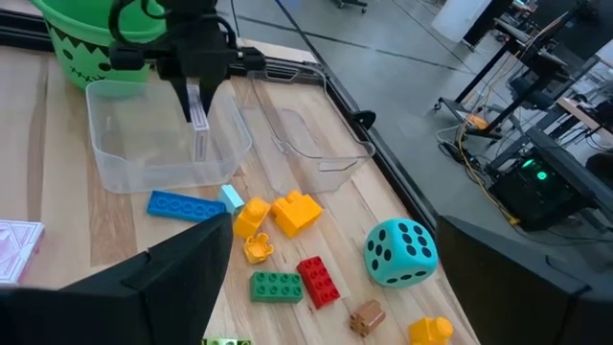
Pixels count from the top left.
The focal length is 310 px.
- fingers to the green brick seen at [275, 287] forward along the approach axis: 22 cm.
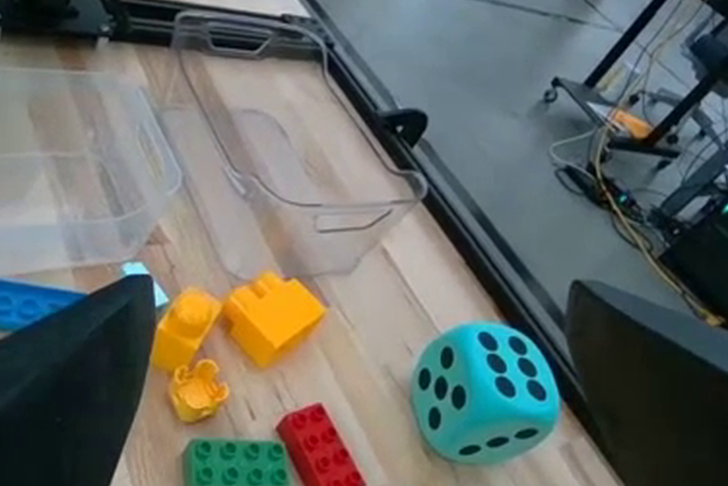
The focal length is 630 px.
- fingers to the cyan die forward along the approach axis: 28 cm.
